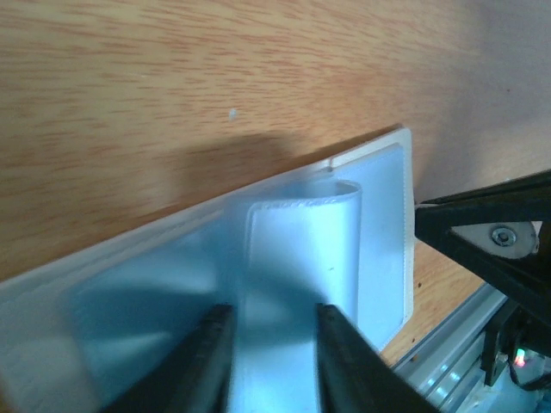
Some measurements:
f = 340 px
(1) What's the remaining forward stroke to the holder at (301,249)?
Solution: That'd be 0.016 m.
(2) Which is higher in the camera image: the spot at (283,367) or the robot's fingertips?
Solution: The robot's fingertips are higher in the camera image.
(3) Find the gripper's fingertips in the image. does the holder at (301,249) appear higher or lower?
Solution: In the image, the holder at (301,249) appears higher than the gripper's fingertips.
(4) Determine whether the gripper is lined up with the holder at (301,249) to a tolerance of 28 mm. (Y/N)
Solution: Y
